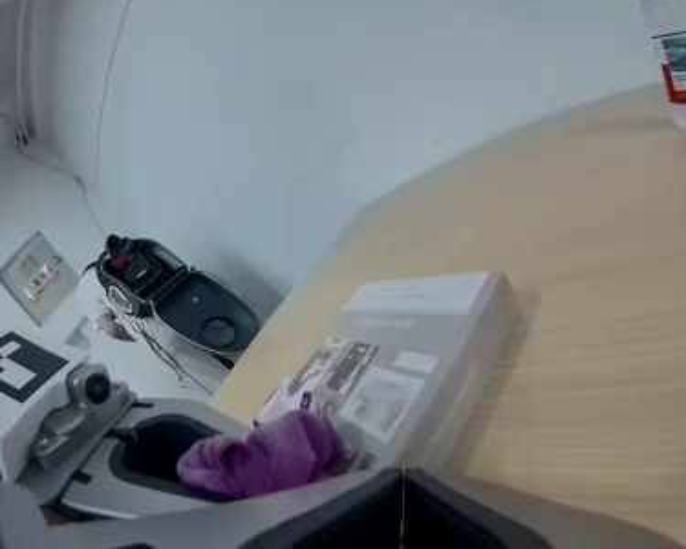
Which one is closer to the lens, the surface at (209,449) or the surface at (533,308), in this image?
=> Between the surface at (533,308) and the surface at (209,449), the nearer to the camera turns out to be the surface at (209,449).
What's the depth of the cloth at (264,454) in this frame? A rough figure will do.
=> The distance between the lens and the cloth at (264,454) is 0.11 m.
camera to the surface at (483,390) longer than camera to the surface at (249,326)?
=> no
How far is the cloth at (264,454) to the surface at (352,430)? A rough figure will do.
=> Taking depth into account, the cloth at (264,454) and the surface at (352,430) are 0.05 m apart.
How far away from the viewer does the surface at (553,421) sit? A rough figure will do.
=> The z-distance from the camera to the surface at (553,421) is 0.10 m.
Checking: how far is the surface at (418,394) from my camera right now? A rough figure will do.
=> From the lens, the surface at (418,394) is about 0.13 m away.
